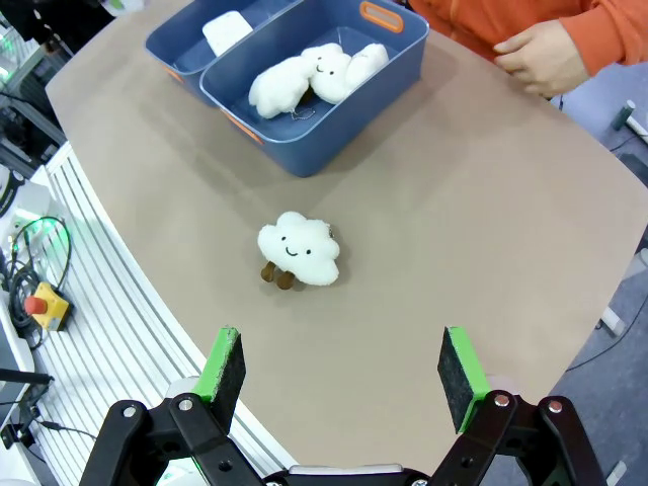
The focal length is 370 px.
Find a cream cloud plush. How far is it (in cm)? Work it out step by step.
Pixel: (299, 252)
Edge pixels: (259, 234), (336, 259)
Span in the image = √((336 − 259)² + (259 − 234)²) = 81 px
Real span ≈ 9.6 cm
Distance from the camera = focal length × real span / span in the image = 370 × 9.6 / 81 = 43.9 cm
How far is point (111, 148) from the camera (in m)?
0.56
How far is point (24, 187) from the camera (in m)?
0.66
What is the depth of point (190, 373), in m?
0.57
